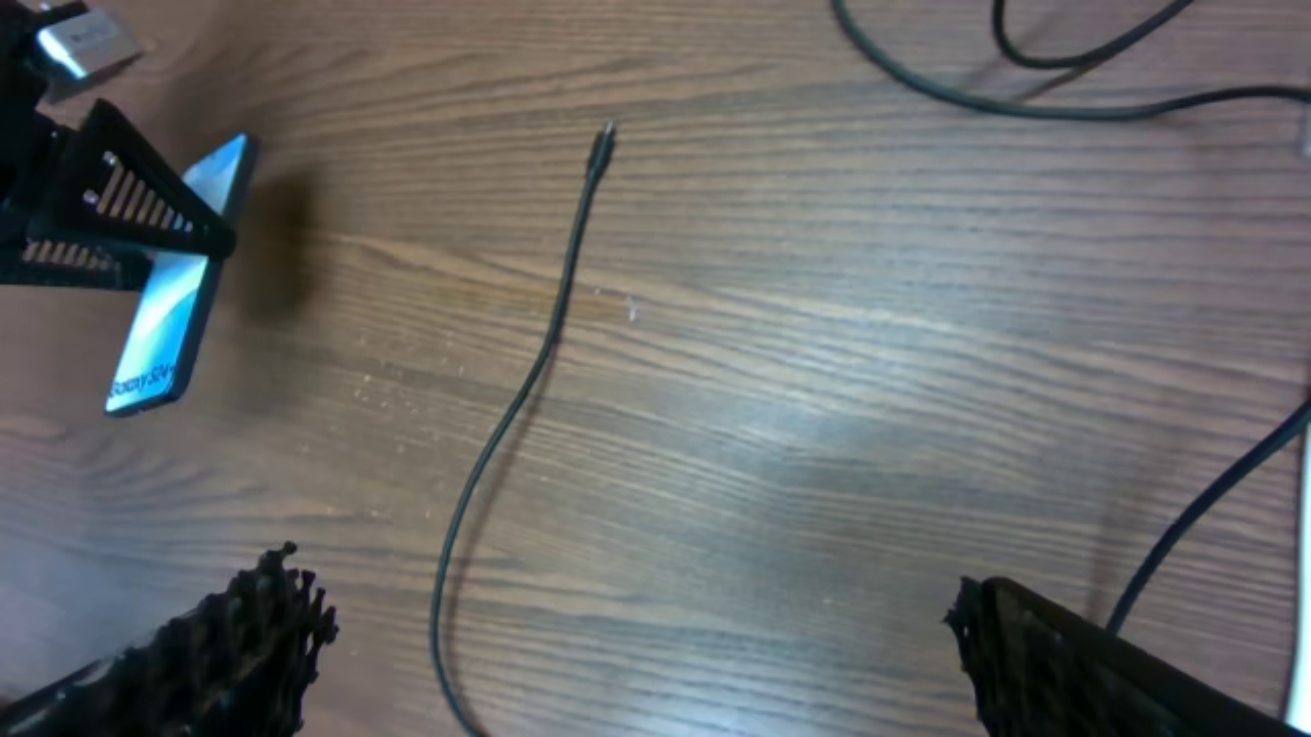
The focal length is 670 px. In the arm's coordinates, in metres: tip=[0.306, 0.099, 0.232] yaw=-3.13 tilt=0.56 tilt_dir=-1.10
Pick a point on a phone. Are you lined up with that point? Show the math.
Phone: at (160, 349)
Where the gripper would land: (781, 467)
Error right in the picture ~ -0.294 m
Error up in the picture ~ 0.054 m
Picture right, in the arm's axes = (cos(yaw), sin(yaw)) = (cos(-3.13), sin(-3.13)) = (-1.000, -0.012)
Picture up, in the arm's axes = (-sin(yaw), cos(yaw)) = (0.012, -1.000)
Move = error right * picture right + error up * picture up = -0.294 * (-1.000, -0.012) + 0.054 * (0.012, -1.000) = (0.295, -0.050) m
Goal = tip + move = (0.306, 0.099) + (0.295, -0.050) = (0.601, 0.049) m
Distance to move = sqrt(0.295**2 + (-0.050)**2) = 0.299 m
Lined up (within 0.02 m)? 0.299 >= 0.02, so no
